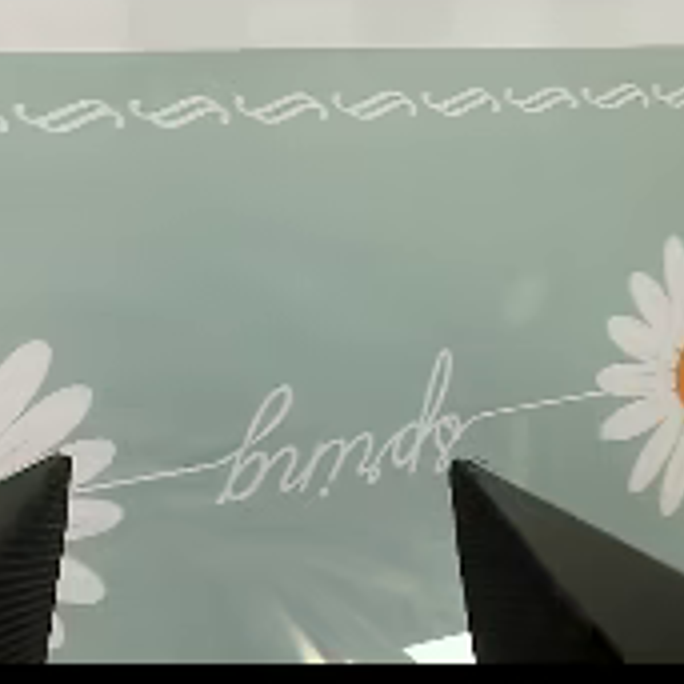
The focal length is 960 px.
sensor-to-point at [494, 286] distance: 0.361 m
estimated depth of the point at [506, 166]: 0.359 m
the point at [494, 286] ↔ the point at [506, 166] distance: 0.044 m
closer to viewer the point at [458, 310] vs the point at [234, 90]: the point at [234, 90]
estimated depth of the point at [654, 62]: 0.386 m
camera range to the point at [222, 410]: 0.317 m
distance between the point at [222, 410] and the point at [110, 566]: 0.062 m
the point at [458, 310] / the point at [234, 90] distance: 0.114 m
